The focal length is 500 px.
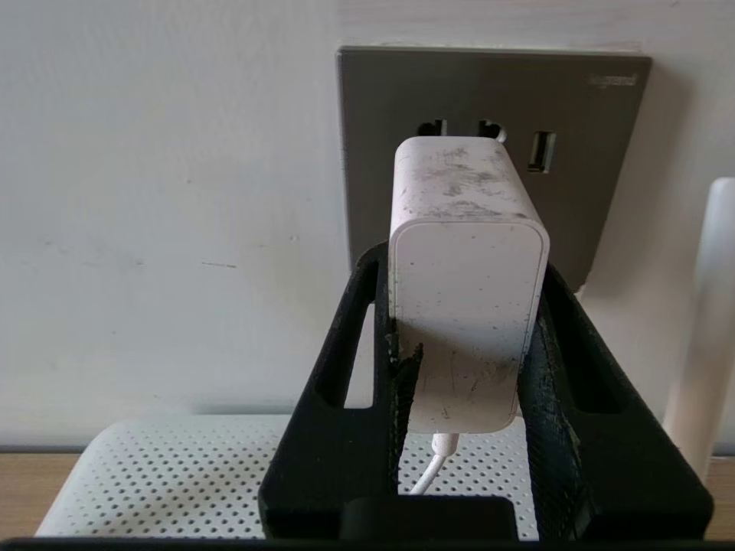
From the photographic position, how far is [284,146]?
16.2cm

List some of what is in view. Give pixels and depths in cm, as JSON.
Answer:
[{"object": "white router", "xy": [181, 474], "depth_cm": 20.3}, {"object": "dark grey wall socket", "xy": [586, 99], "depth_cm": 13.7}, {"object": "white adapter", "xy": [465, 276], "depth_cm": 9.4}]

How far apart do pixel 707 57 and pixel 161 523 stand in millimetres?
243

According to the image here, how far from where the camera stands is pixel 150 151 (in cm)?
16.6

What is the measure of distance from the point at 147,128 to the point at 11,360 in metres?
0.13

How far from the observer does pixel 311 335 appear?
0.680 feet

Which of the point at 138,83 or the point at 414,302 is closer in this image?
the point at 414,302

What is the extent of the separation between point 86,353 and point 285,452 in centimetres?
18.0

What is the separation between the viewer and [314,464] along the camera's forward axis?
0.07 meters

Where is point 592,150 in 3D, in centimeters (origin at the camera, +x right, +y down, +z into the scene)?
(6.8, -3.8, 14.5)

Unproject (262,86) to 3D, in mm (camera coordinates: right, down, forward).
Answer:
(-31, -57, 151)

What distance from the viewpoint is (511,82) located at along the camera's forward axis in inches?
5.33

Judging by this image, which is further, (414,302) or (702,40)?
(702,40)

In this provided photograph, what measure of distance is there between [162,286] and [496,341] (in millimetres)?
142

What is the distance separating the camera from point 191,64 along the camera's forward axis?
149mm

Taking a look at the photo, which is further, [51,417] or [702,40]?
[51,417]

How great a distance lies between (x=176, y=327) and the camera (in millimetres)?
208

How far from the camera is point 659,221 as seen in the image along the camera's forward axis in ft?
0.56
